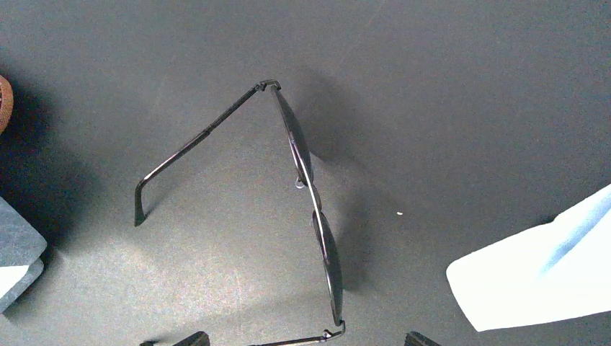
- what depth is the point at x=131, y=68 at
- It's about 239 mm away.
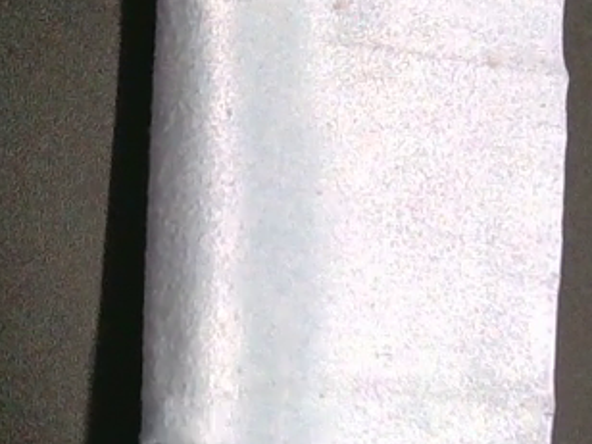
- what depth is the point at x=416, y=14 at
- It's about 124 mm away.
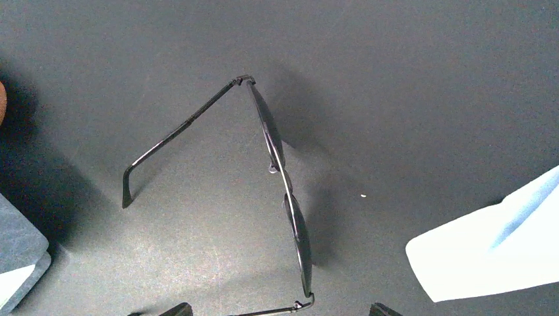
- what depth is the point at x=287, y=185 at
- It's about 163 mm away.
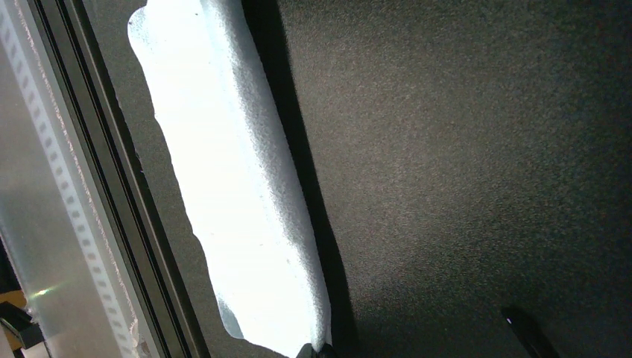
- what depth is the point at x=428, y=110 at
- It's about 71 mm away.
